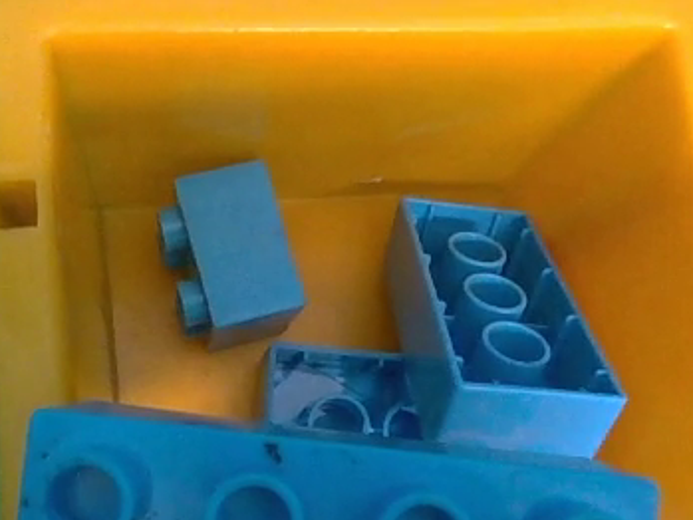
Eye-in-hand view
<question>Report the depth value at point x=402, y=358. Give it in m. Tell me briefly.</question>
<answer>Roughly 0.161 m from the viewpoint.</answer>
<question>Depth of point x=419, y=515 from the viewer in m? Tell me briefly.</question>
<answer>0.074 m, roughly.</answer>
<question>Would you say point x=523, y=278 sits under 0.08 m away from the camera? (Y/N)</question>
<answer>N.</answer>
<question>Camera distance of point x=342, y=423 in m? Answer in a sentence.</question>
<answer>It's roughly 0.156 m from the lens.</answer>
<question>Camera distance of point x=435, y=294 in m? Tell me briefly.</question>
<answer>0.147 m from the camera.</answer>
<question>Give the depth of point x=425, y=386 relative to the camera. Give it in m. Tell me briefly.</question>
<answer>Depth: 0.146 m.</answer>
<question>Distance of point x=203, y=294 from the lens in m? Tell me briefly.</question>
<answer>0.153 m, roughly.</answer>
